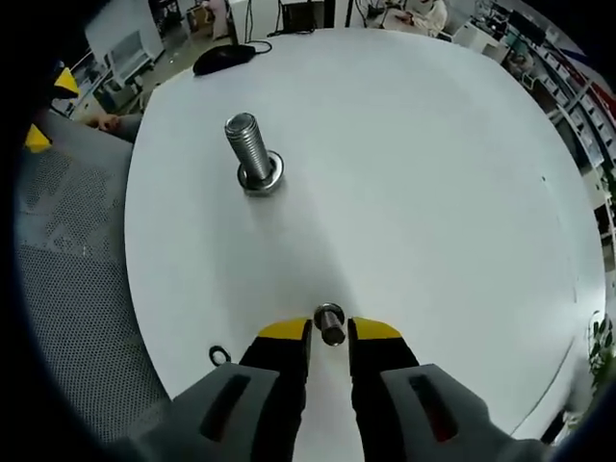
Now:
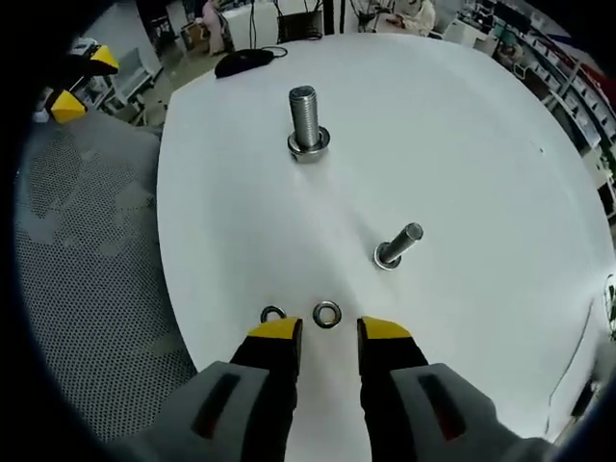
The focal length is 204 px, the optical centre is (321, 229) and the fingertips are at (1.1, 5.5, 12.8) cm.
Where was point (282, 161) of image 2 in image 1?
[237, 189]
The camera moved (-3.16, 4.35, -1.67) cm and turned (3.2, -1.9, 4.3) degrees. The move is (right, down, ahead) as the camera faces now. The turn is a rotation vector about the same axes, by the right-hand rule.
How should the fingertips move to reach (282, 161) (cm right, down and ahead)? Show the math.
Match in image 1: (237, 189)
Lens distortion: small
With the camera's turn undone = (237, 189) rotated by (-3.2, 1.9, -4.3) degrees = (243, 207)
Disparity in y = 207 − 161 = 46 px
Pixels from centre = 207 − 229 = -22 px
Depth = (focal length × move down − pixels from centre × move ahead) ÷ disparity = (204 × 4.35 − (-22) × (-1.67)) ÷ 46 = (887.4 − 36.74) ÷ 46 = 850.66 ÷ 46 = 18.5 cm
Right of the camera ≈ -3.8 cm
Down from the camera ≈ -6.5 cm
From the fingertips = (right, down, depth) − fingertips = (-3.8, -6.5, 18.5) − (1.1, 5.5, 12.8) = (-4.9, -12.0, 5.7) cm
Would closing now pinch that exact spot? no
